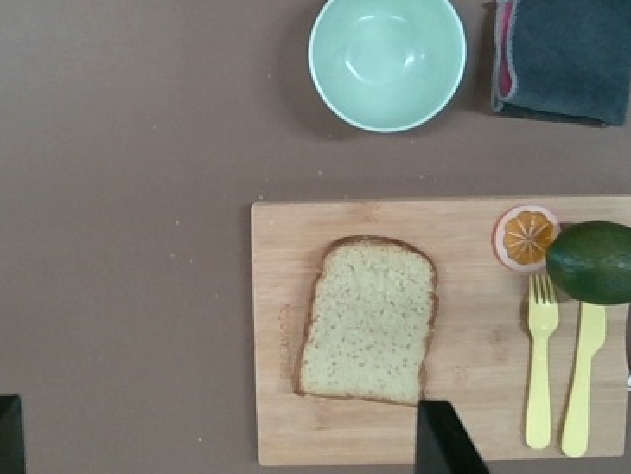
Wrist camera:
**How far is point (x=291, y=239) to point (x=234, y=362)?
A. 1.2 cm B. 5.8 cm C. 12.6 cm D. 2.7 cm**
C

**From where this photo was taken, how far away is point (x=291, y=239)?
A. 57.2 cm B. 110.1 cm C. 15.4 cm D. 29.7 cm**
A

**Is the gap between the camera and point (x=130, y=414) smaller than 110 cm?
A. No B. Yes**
B

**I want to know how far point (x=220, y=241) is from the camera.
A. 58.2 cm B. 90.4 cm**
A

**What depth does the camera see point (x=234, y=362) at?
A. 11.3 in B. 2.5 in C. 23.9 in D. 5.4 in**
C

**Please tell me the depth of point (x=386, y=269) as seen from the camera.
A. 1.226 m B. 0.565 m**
B

